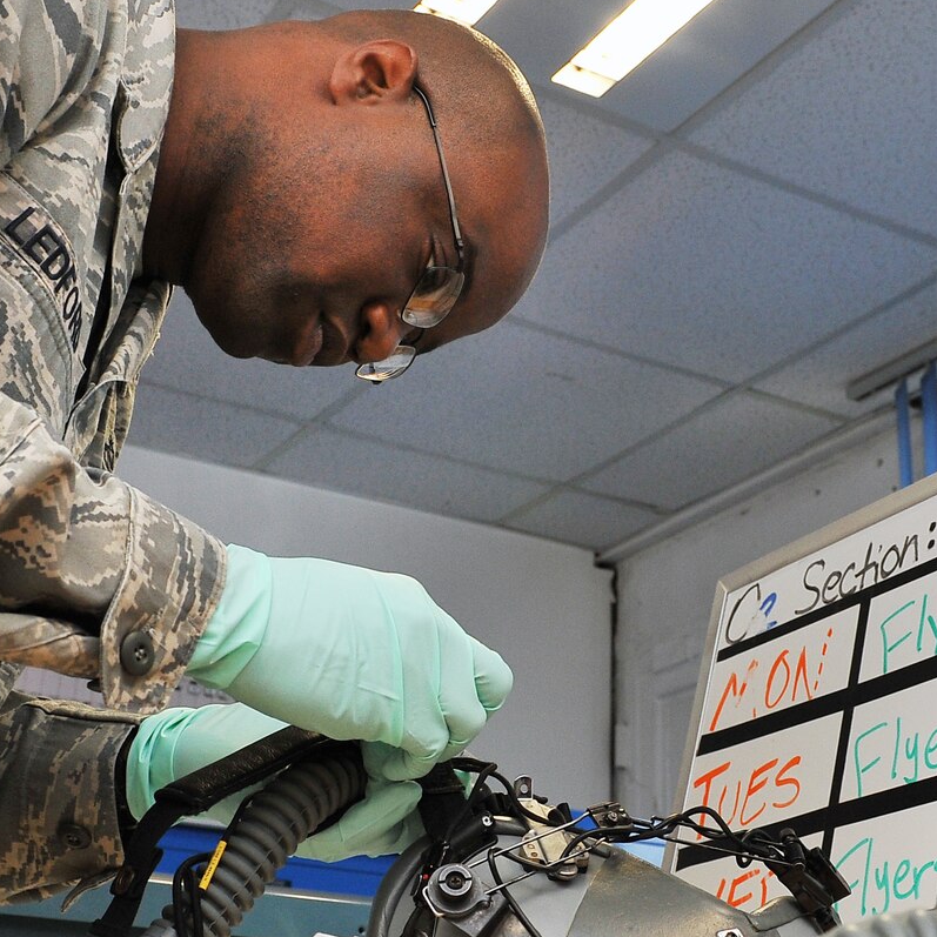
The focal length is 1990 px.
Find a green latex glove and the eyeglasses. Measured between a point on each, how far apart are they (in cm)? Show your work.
Green latex glove: at (348, 658), depth ≈ 86.2 cm
Eyeglasses: at (433, 270), depth ≈ 108.0 cm
Gap across the image ≈ 20.4 cm
Depth gap = 108.0 − 86.2 = 21.8 cm
Distance = √(gap across the image² + depth gap²) = √(20.4² + 21.8²) = 29.9 cm
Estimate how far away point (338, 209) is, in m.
1.032
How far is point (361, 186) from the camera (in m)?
1.034
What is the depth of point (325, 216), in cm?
102.9
